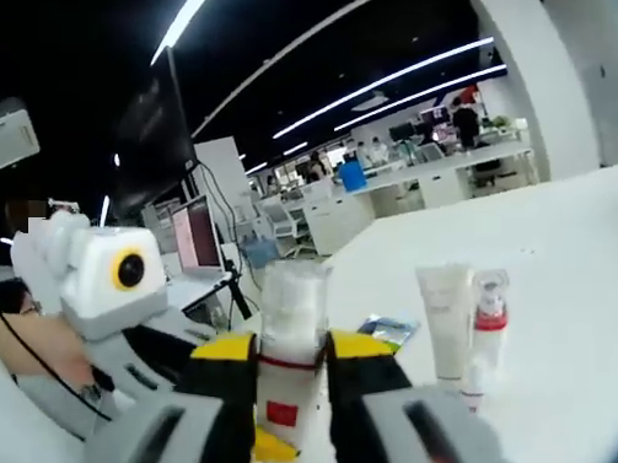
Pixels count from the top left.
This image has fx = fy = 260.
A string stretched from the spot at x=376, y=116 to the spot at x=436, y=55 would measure 1.97 meters.
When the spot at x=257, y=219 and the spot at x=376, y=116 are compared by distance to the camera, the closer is the spot at x=257, y=219.
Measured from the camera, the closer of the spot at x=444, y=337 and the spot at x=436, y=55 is the spot at x=444, y=337.
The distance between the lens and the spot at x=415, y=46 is 2.99 meters.
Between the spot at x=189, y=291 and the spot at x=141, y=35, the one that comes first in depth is the spot at x=189, y=291.
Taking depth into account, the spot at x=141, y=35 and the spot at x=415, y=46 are 3.73 meters apart.
